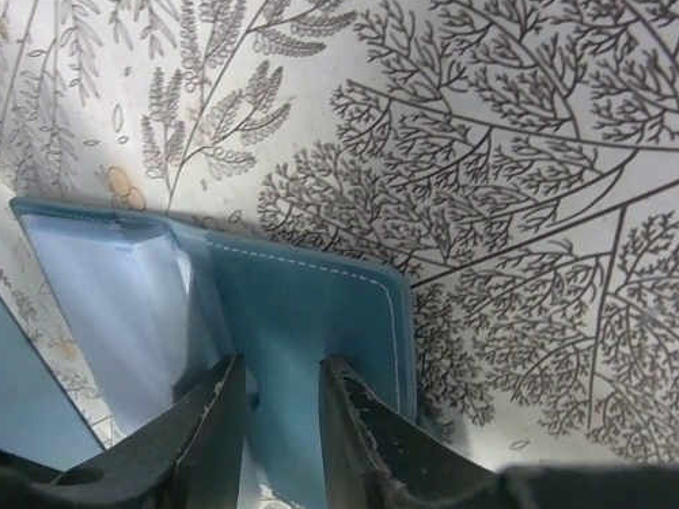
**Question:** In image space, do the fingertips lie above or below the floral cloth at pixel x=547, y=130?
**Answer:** below

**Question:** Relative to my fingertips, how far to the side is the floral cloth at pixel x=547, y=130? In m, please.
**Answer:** 0.05m right

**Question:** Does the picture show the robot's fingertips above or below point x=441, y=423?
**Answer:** above

